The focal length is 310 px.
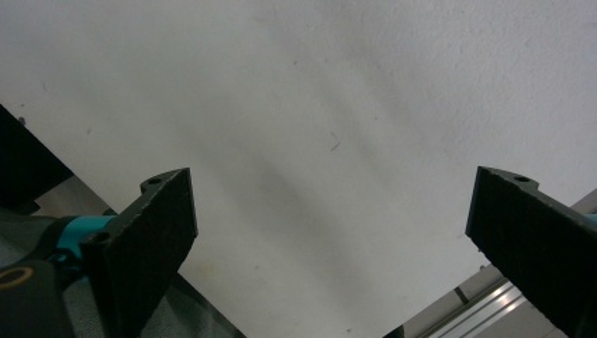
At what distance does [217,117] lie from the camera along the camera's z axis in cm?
14.0

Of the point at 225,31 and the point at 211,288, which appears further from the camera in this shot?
the point at 211,288

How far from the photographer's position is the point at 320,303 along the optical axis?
0.165 m

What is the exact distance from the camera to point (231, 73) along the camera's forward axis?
0.137 m

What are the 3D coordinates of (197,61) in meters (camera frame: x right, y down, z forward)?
(-0.044, -0.048, 0.134)

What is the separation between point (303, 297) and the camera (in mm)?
164

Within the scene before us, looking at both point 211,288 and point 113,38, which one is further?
point 211,288

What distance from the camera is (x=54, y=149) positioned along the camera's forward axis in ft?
0.447

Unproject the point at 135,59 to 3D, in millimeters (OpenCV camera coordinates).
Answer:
(-70, -48, 132)

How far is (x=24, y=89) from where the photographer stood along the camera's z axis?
13.0cm

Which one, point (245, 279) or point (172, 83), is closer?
point (172, 83)

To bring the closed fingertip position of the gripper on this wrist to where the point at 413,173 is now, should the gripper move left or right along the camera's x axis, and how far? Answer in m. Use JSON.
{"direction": "right", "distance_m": 0.050}

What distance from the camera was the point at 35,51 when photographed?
0.127 meters

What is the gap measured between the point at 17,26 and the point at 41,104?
32 millimetres

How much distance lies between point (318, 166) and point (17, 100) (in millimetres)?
135

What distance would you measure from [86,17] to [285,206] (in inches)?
4.67

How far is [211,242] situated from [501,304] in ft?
2.811

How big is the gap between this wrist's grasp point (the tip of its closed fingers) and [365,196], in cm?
5.0

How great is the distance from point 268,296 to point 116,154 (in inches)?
4.04

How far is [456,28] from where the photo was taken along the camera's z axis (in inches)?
5.61

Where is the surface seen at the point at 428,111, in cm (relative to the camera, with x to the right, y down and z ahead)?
(6.4, -2.8, 14.9)

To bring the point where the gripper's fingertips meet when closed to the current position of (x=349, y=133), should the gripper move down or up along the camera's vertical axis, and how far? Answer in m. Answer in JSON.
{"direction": "up", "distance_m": 0.026}

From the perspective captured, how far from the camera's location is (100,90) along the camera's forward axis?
0.436 ft

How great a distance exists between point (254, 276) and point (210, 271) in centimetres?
2.2

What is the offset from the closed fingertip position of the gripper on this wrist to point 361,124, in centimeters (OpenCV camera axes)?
(2.2, -3.0, 3.5)
